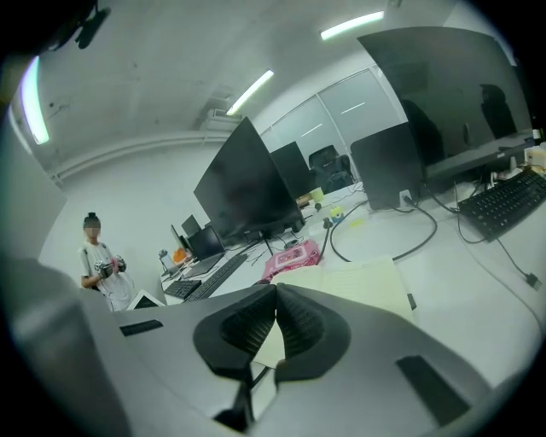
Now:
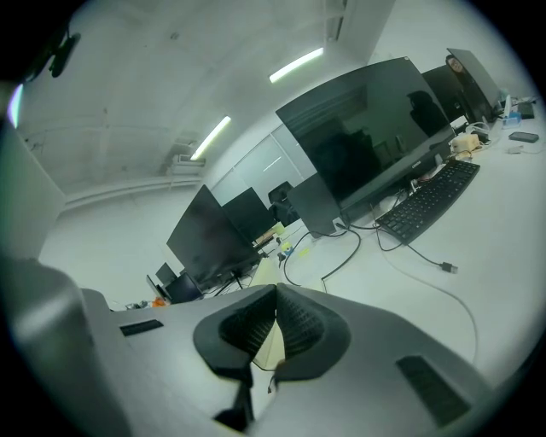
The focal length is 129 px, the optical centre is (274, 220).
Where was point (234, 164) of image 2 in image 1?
[272, 123]
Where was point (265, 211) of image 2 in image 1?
[306, 172]
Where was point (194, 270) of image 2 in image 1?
[220, 224]
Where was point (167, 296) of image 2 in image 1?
[189, 247]
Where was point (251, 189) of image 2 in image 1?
[294, 143]
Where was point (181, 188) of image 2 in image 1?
[214, 143]
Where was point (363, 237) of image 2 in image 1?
[439, 221]
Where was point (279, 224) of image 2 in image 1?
[318, 190]
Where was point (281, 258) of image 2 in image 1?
[328, 224]
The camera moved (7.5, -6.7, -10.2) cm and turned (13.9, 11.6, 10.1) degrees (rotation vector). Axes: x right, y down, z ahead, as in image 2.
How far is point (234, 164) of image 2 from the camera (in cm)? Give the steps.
In image 1: (272, 123)
Lens distortion: too large to triangulate
Depth by eye ≈ 328.5 cm
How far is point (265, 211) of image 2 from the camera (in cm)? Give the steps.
In image 1: (306, 172)
Lens distortion: small
Without the rotation = (306, 172) rotated by (-13.9, -11.6, -10.1) degrees = (273, 204)
Parallax in x = 273 - 265 = 8 px, too small to triangulate
Depth by eye ≈ 107.6 cm
